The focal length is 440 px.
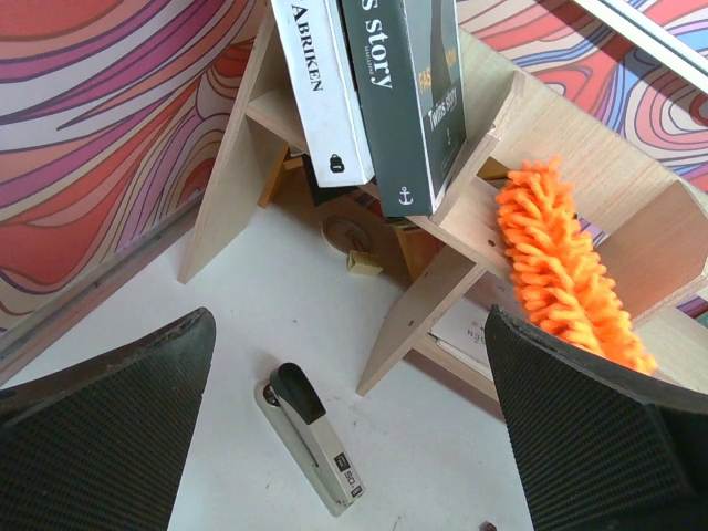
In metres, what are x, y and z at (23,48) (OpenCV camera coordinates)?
(-0.220, -0.145, 0.287)

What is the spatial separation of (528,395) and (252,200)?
0.51 m

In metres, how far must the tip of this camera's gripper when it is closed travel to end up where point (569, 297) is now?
0.23

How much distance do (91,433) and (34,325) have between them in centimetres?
48.1

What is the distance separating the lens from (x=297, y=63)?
0.28 meters

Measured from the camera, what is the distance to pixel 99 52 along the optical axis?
0.34 metres

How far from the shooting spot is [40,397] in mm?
73

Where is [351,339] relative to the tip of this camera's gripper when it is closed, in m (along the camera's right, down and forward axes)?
(-0.002, 0.081, 0.431)

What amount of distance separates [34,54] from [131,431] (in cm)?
32.3

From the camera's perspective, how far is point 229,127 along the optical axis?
1.245 ft

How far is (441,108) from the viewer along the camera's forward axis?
0.35 m

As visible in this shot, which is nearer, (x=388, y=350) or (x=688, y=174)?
(x=388, y=350)

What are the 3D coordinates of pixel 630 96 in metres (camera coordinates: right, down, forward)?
(0.416, -0.254, 0.649)

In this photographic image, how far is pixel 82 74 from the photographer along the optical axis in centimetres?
34.4

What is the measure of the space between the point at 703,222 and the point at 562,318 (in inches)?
6.49

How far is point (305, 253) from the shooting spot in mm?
649

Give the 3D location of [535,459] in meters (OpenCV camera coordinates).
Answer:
(0.046, 0.049, 0.108)

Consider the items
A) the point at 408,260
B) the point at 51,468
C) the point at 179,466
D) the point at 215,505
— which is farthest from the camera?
the point at 408,260

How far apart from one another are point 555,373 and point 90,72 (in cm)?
40.5

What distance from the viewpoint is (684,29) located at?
0.59 metres

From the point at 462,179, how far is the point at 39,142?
1.107ft

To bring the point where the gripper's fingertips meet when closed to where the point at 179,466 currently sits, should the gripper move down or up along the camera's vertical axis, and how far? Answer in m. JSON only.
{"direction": "down", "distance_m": 0.038}

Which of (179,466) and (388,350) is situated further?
(388,350)

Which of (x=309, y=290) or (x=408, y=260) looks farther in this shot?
(x=408, y=260)

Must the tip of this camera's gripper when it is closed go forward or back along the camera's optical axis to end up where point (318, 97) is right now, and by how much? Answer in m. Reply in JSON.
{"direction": "forward", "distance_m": 0.139}

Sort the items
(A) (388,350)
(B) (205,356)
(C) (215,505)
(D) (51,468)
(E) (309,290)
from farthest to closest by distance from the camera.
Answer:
1. (E) (309,290)
2. (A) (388,350)
3. (C) (215,505)
4. (B) (205,356)
5. (D) (51,468)

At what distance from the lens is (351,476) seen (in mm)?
412
